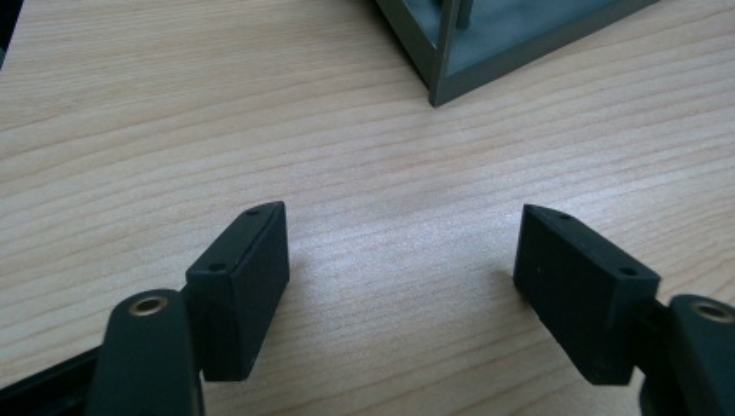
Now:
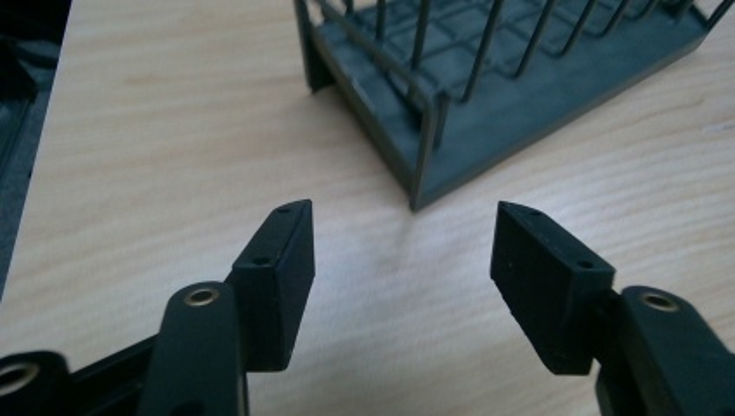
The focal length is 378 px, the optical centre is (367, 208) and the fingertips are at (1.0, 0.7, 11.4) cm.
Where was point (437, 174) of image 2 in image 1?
[462, 60]
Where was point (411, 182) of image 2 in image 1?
[431, 73]
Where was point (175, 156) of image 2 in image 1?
[164, 48]
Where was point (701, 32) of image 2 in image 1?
out of view
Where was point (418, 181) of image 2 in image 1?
[439, 69]
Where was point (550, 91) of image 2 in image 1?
out of view
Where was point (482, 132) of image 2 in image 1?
[521, 13]
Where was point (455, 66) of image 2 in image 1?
out of view
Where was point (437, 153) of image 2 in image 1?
[463, 34]
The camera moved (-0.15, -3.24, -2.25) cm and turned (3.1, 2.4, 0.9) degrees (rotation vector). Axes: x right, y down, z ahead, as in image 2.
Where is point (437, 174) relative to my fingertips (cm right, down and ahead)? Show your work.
Match in image 1: (462, 60)
Lens distortion: small
With the camera's turn undone = (462, 60) rotated by (-3.1, -2.4, -0.9) degrees = (442, 83)
Shift in y = 83 - 174 = -91 px
Pixels from centre = 83 - 208 = -125 px
Depth = (focal length * move down - pixels from centre * move ahead) / shift = (378 * (-3.24) - (-125) * (-2.25)) / (-91) = (-1224.72 - 281.25) / (-91) = -1505.97 / (-91) = 16.5 cm
Right of the camera = (x - centre x) * depth / focal length = (437 - 367) * 16.5 / 378 = 3.1 cm
Down from the camera = (y - centre y) * depth / focal length = (174 - 208) * 16.5 / 378 = -1.5 cm
From the fingertips = (right, down, depth) - fingertips = (3.1, -1.5, 16.5) - (1.0, 0.7, 11.4) = (2.1, -2.2, 5.1) cm
Between the fingers? no
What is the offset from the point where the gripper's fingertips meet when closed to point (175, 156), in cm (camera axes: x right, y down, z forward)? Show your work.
Match in image 1: (164, 48)
Lens distortion: small
With the camera's turn undone = (164, 48) rotated by (-3.1, -2.4, -0.9) degrees = (145, 71)
Shift in y = 71 - 156 = -85 px
Pixels from centre = 71 - 208 = -137 px
Depth = (focal length * move down - pixels from centre * move ahead) / shift = (378 * (-3.24) - (-137) * (-2.25)) / (-85) = (-1224.72 - 308.25) / (-85) = -1532.97 / (-85) = 18.0 cm
Right of the camera = (x - centre x) * depth / focal length = (175 - 367) * 18.0 / 378 = -9.1 cm
Down from the camera = (y - centre y) * depth / focal length = (156 - 208) * 18.0 / 378 = -2.5 cm
From the fingertips = (right, down, depth) - fingertips = (-9.1, -2.5, 18.0) - (1.0, 0.7, 11.4) = (-10.1, -3.2, 6.6) cm
Between the fingers? no
